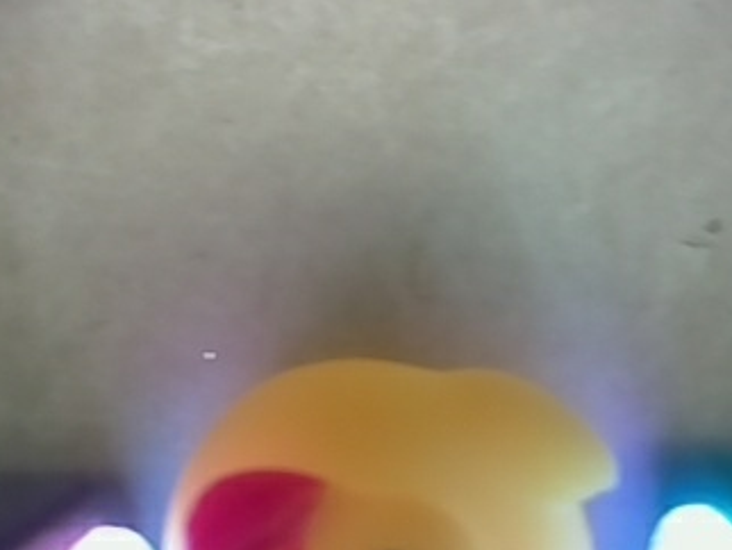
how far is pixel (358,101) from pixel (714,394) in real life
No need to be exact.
4 cm.
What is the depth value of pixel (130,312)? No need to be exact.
6 cm.
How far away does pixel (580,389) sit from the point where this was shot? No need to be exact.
6 cm.
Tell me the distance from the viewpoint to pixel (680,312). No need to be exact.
6 cm.
